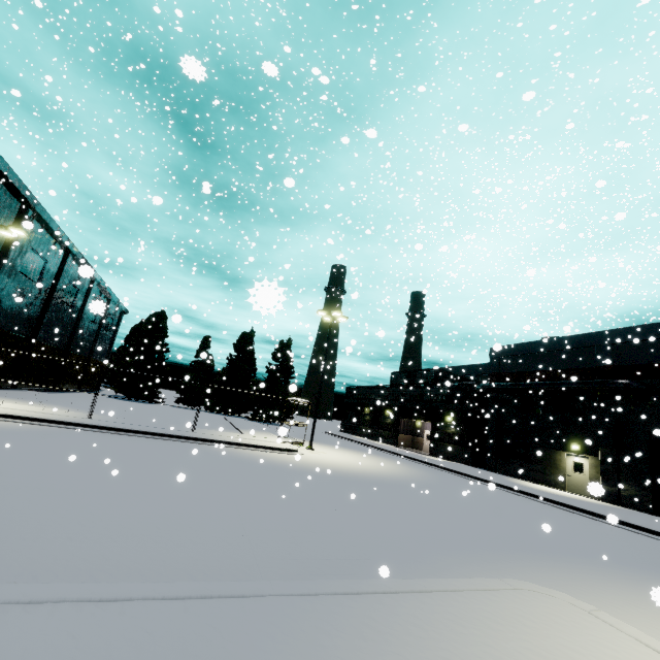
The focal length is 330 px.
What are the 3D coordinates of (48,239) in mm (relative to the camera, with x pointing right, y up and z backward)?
(-27942, 8972, -32812)

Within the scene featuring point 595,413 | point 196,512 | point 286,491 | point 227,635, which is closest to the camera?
point 227,635

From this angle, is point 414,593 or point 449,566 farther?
point 449,566

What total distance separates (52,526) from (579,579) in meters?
10.8

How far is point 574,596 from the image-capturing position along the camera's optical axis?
21.2ft

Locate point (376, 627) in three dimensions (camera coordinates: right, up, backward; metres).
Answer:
(0.56, -3.58, -3.97)

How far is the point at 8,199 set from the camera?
25.8 metres

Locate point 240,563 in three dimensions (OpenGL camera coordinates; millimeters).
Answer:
(-1502, -3932, -5555)

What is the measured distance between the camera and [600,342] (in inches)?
894

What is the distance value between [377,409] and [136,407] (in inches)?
1188

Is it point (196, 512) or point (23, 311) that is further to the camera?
point (23, 311)

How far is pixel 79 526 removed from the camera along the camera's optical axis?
19.5ft

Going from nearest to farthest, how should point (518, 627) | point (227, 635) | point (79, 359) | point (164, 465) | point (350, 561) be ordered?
point (227, 635), point (518, 627), point (350, 561), point (164, 465), point (79, 359)

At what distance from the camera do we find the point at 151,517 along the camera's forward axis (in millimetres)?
6898

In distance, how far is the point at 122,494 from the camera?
7.98 metres

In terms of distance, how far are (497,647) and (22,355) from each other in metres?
44.3

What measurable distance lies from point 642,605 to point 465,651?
224 inches

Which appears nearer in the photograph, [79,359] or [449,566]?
[449,566]

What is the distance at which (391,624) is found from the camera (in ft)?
13.4

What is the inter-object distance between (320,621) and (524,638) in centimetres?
270

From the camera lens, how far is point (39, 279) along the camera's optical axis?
33125mm

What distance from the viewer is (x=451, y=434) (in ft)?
110

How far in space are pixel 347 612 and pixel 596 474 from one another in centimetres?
2485
